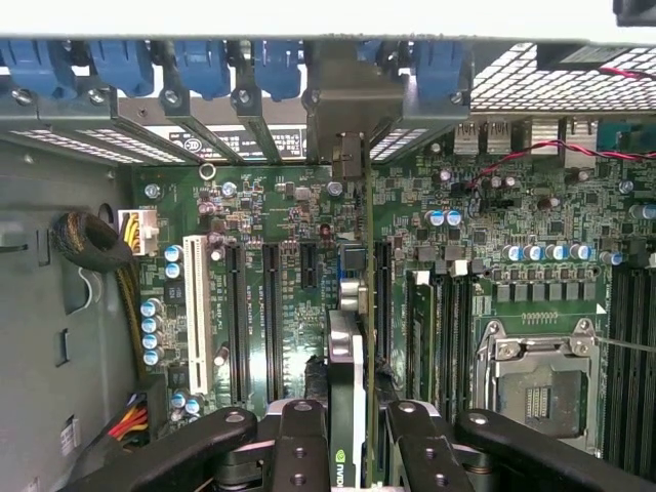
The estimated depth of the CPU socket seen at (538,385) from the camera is 9.4 inches.
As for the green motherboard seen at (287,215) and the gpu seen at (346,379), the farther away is the green motherboard.
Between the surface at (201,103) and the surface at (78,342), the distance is 5.1 inches.
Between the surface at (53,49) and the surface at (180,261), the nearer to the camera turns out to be the surface at (53,49).
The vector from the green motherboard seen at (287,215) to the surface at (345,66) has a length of 4.7 inches.
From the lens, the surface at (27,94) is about 4.3 inches away.
